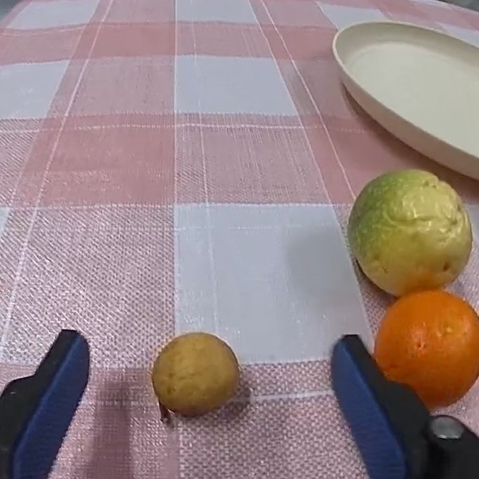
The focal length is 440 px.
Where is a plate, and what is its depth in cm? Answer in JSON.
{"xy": [449, 99], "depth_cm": 27.5}
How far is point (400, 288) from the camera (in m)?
0.142
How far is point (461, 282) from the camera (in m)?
0.169
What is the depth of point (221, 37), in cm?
32.2
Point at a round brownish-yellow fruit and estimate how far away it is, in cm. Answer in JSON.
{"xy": [198, 367], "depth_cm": 11.8}
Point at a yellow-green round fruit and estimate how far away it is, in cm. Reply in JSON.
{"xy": [410, 226], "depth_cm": 13.5}
